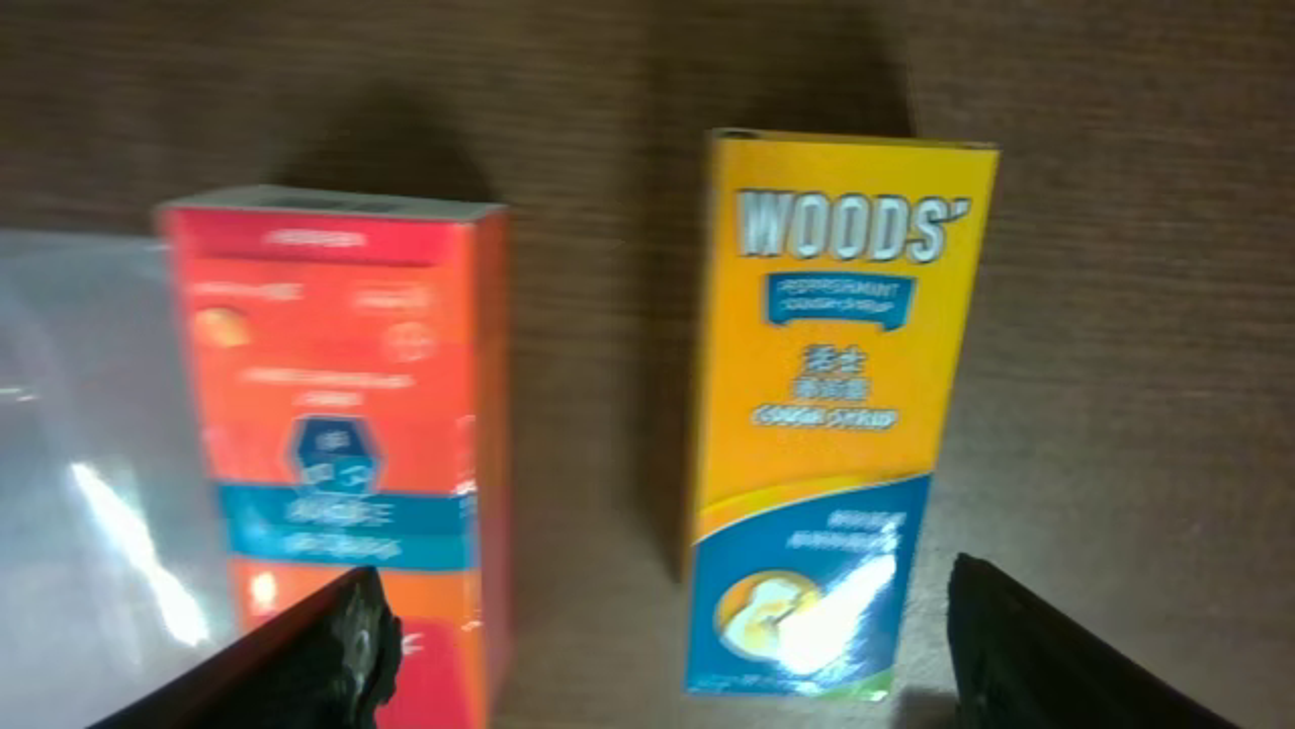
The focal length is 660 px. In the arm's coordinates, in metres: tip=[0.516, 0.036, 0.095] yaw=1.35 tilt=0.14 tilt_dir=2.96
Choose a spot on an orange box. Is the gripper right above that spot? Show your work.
Orange box: at (344, 284)
Spot straight below the gripper: (644, 384)
Error right in the image ≈ -0.066 m
Error up in the image ≈ 0.035 m
Image right, in the arm's axes = (cos(yaw), sin(yaw)) = (cos(1.35), sin(1.35)) = (0.219, 0.976)
Image up, in the arm's axes = (-sin(yaw), cos(yaw)) = (-0.976, 0.219)
Move = error right · image right + error up · image up = -0.066 · (0.219, 0.976) + 0.035 · (-0.976, 0.219) = (-0.049, -0.057) m
Target = tip + move = (0.516, 0.036) + (-0.049, -0.057) = (0.467, -0.021) m
Length of the move = √((-0.049)² + (-0.057)²) = 0.075 m
Lined up (within 0.02 m)? 0.075 ≥ 0.02, so no
